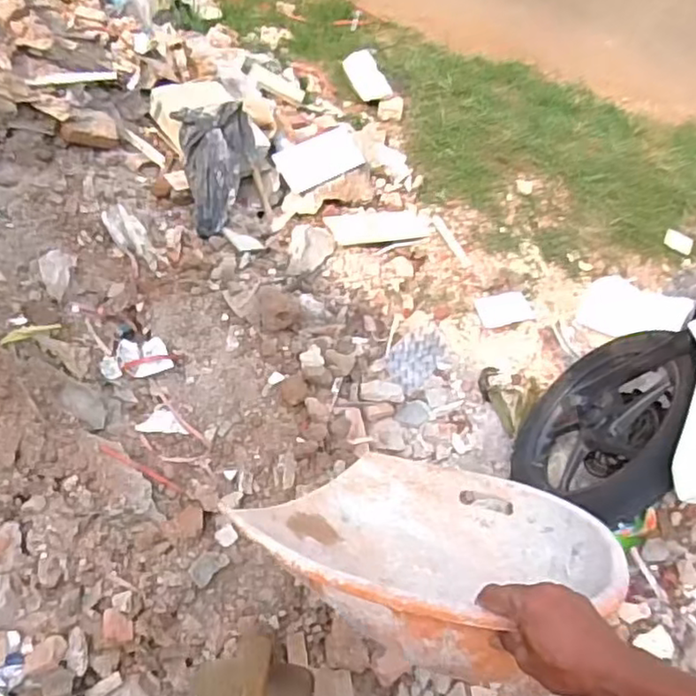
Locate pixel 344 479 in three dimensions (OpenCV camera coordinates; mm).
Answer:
(-5, 200, 990)

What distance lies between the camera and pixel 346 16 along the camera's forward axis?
8.582 ft

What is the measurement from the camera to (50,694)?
39.58 inches

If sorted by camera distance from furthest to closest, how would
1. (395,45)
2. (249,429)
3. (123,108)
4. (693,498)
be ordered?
1. (395,45)
2. (123,108)
3. (249,429)
4. (693,498)

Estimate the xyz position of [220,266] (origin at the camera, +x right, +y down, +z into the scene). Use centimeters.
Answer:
(-29.3, -18.8, 149.1)

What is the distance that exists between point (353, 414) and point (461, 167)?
973 millimetres

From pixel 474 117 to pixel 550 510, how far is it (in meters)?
1.610

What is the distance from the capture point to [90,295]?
140.4 centimetres

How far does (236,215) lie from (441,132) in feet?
2.838

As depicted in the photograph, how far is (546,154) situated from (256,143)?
943mm

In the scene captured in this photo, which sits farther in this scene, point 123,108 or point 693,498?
point 123,108

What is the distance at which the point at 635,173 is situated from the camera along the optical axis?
6.482 feet

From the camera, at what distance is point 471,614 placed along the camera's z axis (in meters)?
0.578

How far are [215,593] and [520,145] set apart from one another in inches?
63.14

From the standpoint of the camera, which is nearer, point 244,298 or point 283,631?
point 283,631

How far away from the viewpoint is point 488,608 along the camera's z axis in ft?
1.881

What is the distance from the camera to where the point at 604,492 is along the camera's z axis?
1326 mm

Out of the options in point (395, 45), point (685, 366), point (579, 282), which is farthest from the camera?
point (395, 45)

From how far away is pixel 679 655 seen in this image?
125.7 centimetres

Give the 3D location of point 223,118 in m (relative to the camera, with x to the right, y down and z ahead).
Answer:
(-0.293, -0.542, 1.533)

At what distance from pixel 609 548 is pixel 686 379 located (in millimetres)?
545

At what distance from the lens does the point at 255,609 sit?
1.224 metres

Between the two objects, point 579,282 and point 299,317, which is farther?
point 579,282
